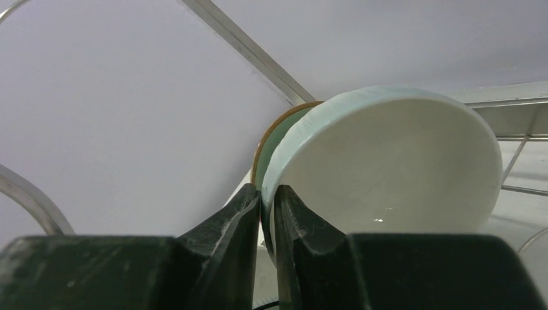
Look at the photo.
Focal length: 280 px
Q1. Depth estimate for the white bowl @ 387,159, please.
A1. 6.2 inches

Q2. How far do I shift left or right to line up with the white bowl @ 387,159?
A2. right by 2.7 inches

